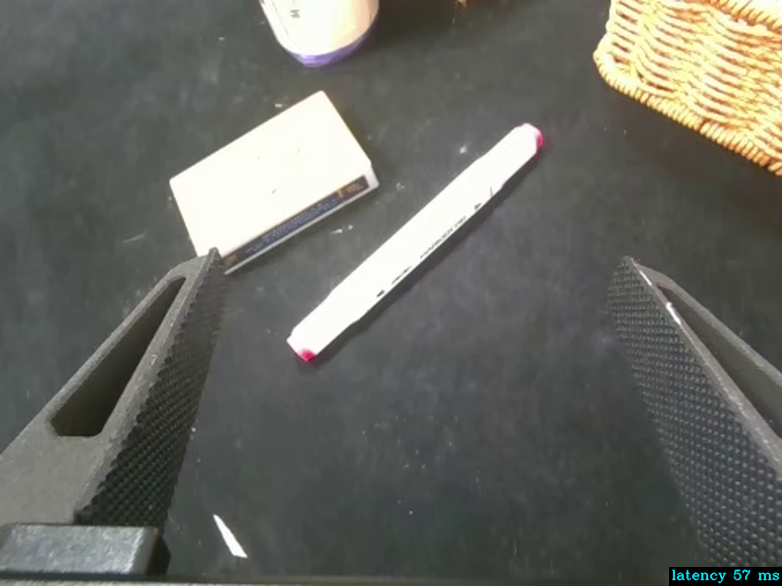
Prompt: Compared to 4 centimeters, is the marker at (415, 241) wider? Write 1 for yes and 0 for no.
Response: 0

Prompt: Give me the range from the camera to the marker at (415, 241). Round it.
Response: About 24 centimeters

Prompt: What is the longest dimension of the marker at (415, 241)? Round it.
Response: About 15 centimeters

